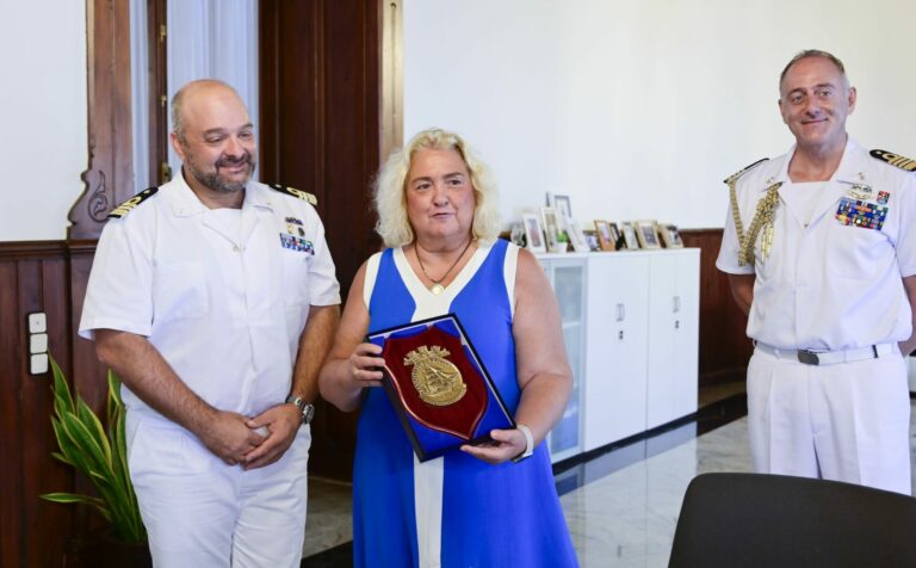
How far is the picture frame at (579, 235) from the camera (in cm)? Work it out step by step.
Endpoints: (570, 218), (583, 252)
Real size ≈ 22.0 cm
Apparent size = √((583 − 570)² + (252 − 218)²) = 36 px
Focal length ≈ 920 px
Distance from the camera = focal length × real size / apparent size = 920 × 22.0 / 36 = 562.2 cm
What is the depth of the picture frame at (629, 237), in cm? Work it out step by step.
Endpoints: (626, 221), (632, 250)
Real size ≈ 20.0 cm
Apparent size = √((632 − 626)² + (250 − 221)²) = 30 px
Distance from the camera = focal length × real size / apparent size = 920 × 20.0 / 30 = 613.3 cm
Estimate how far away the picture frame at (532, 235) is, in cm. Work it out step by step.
Endpoints: (531, 212), (537, 253)
Real size ≈ 24.2 cm
Apparent size = √((537 − 531)² + (253 − 212)²) = 41 px
Distance from the camera = focal length × real size / apparent size = 920 × 24.2 / 41 = 543.0 cm
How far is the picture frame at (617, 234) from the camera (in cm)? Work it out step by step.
Endpoints: (613, 221), (620, 250)
Real size ≈ 19.2 cm
Apparent size = √((620 − 613)² + (250 − 221)²) = 30 px
Distance from the camera = focal length × real size / apparent size = 920 × 19.2 / 30 = 588.8 cm
